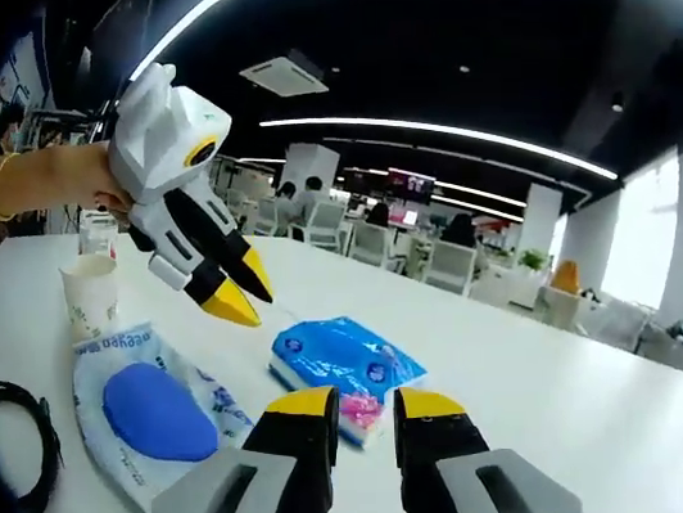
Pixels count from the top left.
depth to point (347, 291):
61.9 centimetres
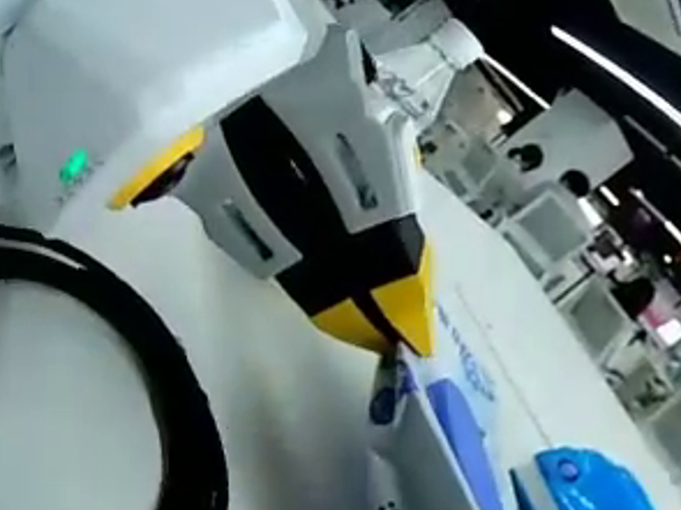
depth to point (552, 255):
290.8 centimetres
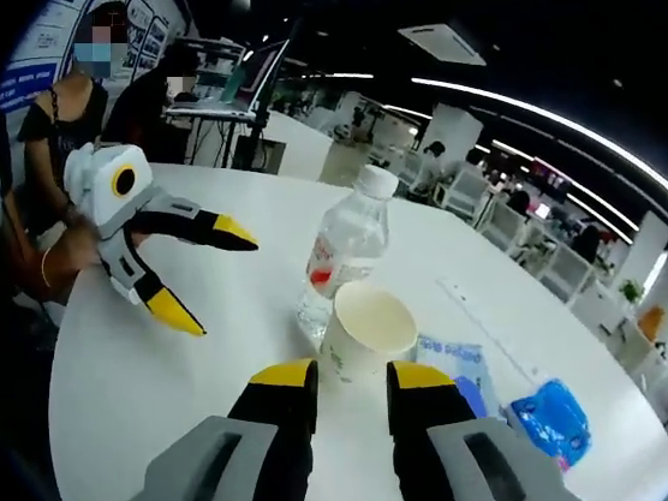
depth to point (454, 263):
56.7 centimetres
